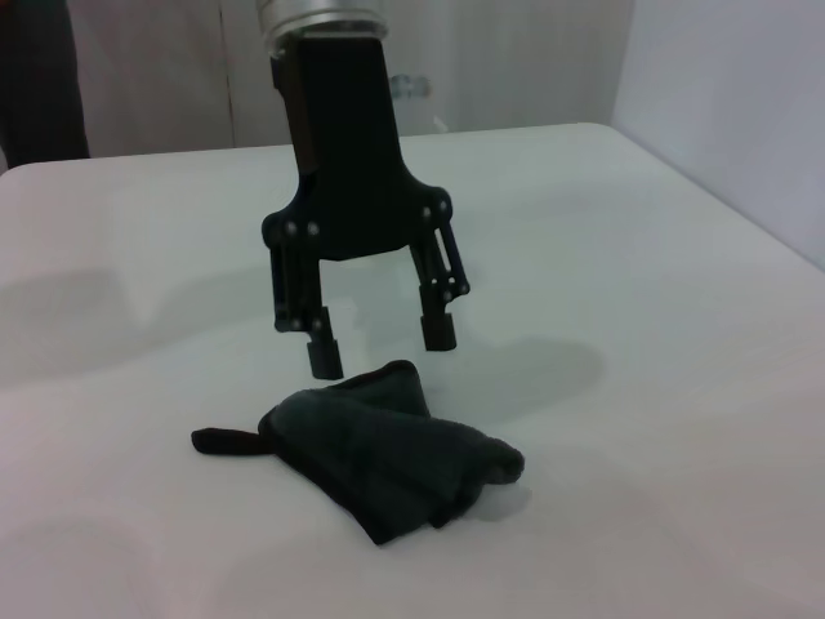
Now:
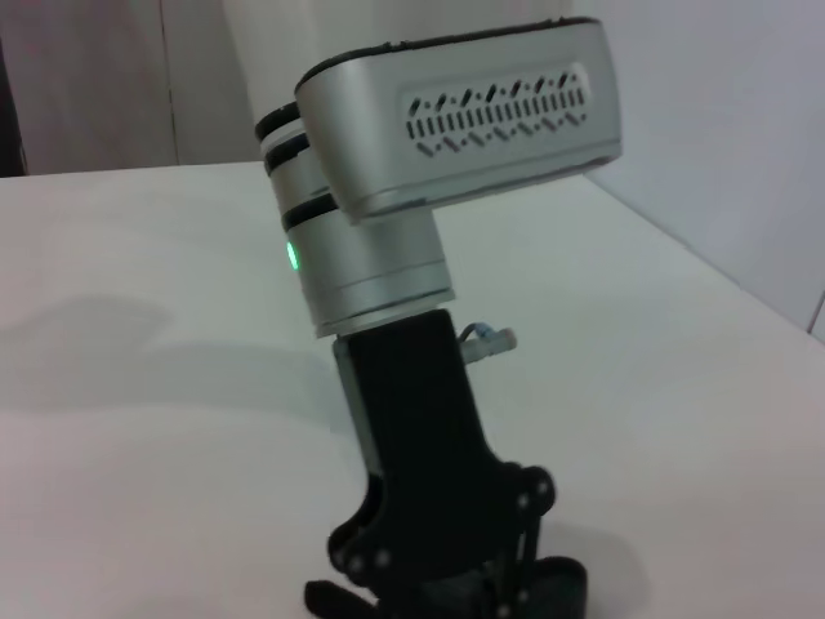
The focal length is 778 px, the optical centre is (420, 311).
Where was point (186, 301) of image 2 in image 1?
[244, 283]
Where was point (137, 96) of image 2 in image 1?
[196, 78]
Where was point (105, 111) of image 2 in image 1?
[165, 94]
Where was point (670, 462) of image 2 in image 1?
[749, 457]
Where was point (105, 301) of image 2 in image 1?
[164, 282]
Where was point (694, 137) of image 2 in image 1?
[773, 112]
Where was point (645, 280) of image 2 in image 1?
[719, 263]
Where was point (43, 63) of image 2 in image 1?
[104, 47]
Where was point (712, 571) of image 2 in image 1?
[796, 575]
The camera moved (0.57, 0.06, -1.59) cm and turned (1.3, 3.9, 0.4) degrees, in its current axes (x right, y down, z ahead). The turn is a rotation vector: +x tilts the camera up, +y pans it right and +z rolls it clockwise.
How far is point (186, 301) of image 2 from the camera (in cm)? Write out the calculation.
Match in image 1: (244, 283)
Lens distortion: small
With the camera's turn undone = (244, 283) rotated by (-1.3, -3.9, -0.4) degrees = (187, 302)
Disparity in x = 187 − 186 = 1 px, too small to triangulate
Estimated depth ≈ 53.3 cm
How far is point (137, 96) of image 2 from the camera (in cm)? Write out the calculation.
Match in image 1: (196, 78)
Lens distortion: small
With the camera's turn undone = (196, 78) rotated by (-1.3, -3.9, -0.4) degrees = (138, 94)
Disparity in y = 94 − 96 = -2 px, too small to triangulate
Estimated depth ≈ 149.5 cm
